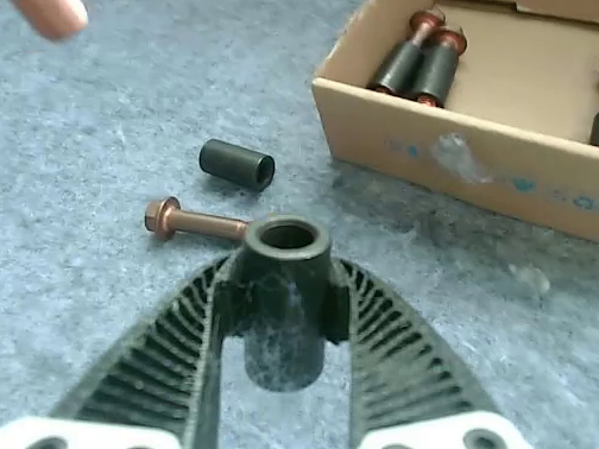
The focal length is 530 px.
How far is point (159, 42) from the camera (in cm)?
35.6
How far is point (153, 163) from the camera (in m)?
0.286
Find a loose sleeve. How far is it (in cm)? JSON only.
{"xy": [237, 165], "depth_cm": 25.4}
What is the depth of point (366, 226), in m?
0.237
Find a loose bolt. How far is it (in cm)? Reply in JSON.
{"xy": [194, 221], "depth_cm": 24.4}
